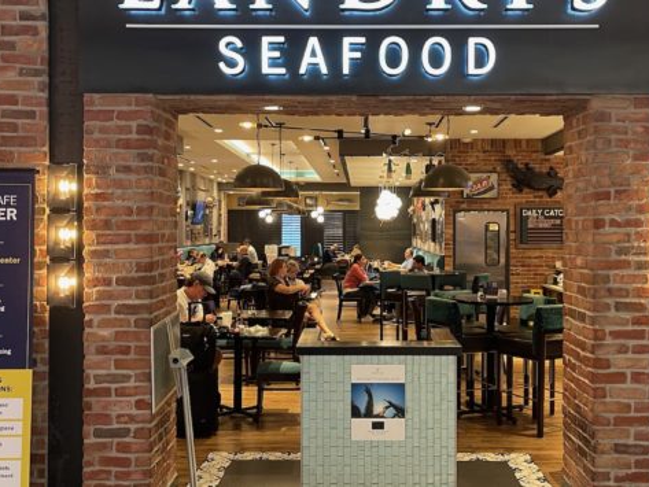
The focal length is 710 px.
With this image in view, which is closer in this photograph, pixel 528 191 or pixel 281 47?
pixel 281 47

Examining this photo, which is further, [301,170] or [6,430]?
[301,170]

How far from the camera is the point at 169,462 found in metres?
4.49

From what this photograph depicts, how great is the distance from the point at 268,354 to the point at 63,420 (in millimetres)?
5123

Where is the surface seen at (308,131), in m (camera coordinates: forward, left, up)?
(9.85, 0.22, 1.56)

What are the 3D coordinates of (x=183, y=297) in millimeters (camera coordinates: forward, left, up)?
(6904, 1354, -514)

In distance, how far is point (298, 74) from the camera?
158 inches

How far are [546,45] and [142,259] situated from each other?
256 centimetres

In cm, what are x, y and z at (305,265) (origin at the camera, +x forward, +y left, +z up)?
(1926, 51, -59)

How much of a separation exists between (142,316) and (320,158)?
384 inches

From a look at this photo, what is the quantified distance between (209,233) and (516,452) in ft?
52.9

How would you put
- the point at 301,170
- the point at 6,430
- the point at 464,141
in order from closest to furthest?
the point at 6,430
the point at 464,141
the point at 301,170

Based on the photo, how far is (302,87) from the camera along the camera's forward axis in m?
4.03

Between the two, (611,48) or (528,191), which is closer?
(611,48)

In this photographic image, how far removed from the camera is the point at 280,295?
916 centimetres

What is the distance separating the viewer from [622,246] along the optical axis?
3.94m

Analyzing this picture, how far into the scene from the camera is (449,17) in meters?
3.97

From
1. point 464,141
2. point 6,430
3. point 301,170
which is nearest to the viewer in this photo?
point 6,430

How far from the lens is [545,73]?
3.91m

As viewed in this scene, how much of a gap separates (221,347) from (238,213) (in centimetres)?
1743

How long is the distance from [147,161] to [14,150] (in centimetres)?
75

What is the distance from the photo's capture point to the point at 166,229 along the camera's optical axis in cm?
434

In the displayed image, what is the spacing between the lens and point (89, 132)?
4032 mm
